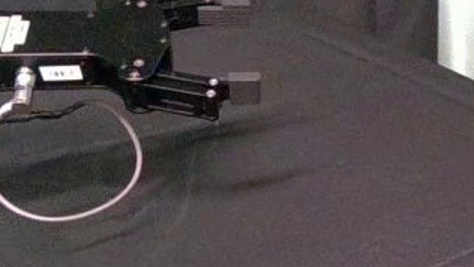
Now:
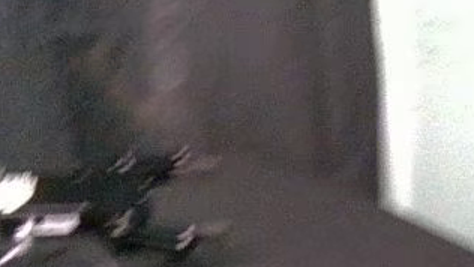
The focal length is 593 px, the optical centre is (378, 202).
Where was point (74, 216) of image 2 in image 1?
[73, 62]
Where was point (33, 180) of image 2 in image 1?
[24, 19]
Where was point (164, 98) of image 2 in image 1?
out of view
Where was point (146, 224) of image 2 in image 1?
[160, 72]
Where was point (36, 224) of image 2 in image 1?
[31, 71]
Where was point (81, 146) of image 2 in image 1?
[106, 1]
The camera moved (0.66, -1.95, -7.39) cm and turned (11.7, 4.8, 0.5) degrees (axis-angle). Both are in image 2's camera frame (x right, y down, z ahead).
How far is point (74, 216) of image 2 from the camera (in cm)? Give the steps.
In image 1: (73, 62)
Lens distortion: small
Without the rotation = (73, 62) rotated by (-11.7, -4.8, -0.5) degrees = (16, 185)
Shift in x = 16 - 74 = -58 px
Pixels from centre = 16 - 378 = -362 px
Depth = (focal length * move right - pixels from centre * move ahead) / shift = (593 * 0.66 - (-362) * (-7.39)) / (-58) = (391.38 - 2675.18) / (-58) = -2283.8 / (-58) = 39.4 cm
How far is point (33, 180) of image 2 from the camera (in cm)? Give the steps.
In image 1: (24, 19)
Lens distortion: small
Without the rotation = (24, 19) rotated by (-11.7, -4.8, -0.5) degrees = (-32, 142)
Shift in x = -32 - 33 = -65 px
Pixels from centre = -32 - 378 = -410 px
Depth = (focal length * move right - pixels from centre * move ahead) / shift = (593 * 0.66 - (-410) * (-7.39)) / (-65) = (391.38 - 3029.9) / (-65) = -2638.52 / (-65) = 40.6 cm
